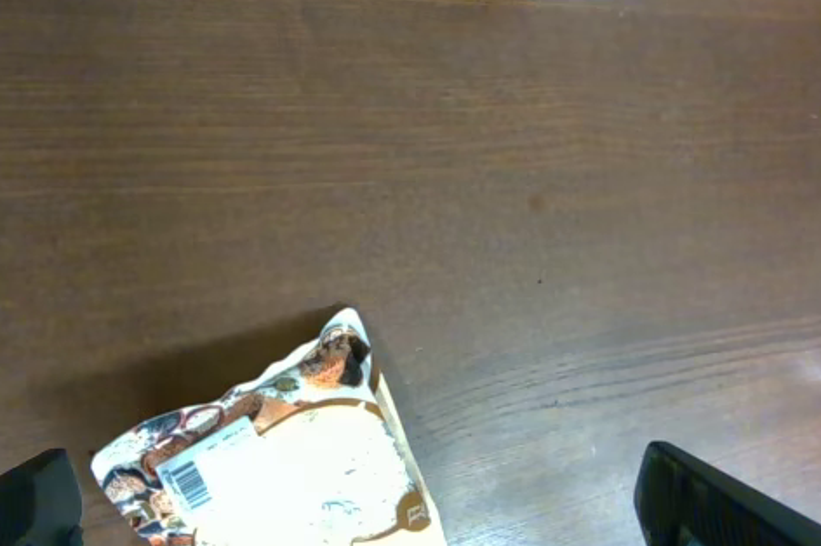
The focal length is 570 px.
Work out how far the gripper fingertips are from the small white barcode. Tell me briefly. My estimate: 20.4 centimeters.
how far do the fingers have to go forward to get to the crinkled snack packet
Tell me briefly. 14.2 centimeters more.
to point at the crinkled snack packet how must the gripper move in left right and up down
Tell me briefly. 5.0 centimeters left and 15.0 centimeters down in the tool frame.
